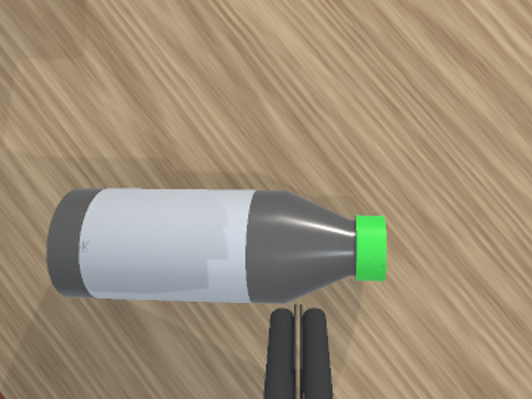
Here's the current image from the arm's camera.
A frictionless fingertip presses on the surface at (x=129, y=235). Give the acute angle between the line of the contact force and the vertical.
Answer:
approximately 15°
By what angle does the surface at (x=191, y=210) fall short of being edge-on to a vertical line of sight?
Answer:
approximately 48°
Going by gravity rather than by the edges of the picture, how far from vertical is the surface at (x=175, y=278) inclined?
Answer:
approximately 63°
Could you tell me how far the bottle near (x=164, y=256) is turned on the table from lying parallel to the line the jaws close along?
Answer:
approximately 1°
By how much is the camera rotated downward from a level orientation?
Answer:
approximately 81°
